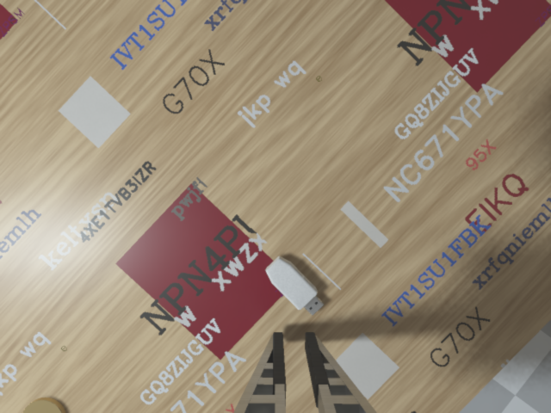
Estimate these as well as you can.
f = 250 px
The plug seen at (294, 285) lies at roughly 4.6 in from the camera.
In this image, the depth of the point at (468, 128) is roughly 4.9 in.
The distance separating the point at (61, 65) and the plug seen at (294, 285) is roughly 6.0 in.
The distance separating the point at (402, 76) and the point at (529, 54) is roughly 2.5 in.
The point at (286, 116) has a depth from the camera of 4.8 in.
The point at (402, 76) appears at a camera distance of 4.8 in.
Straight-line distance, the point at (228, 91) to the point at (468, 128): 4.7 in.
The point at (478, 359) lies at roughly 5.0 in from the camera.
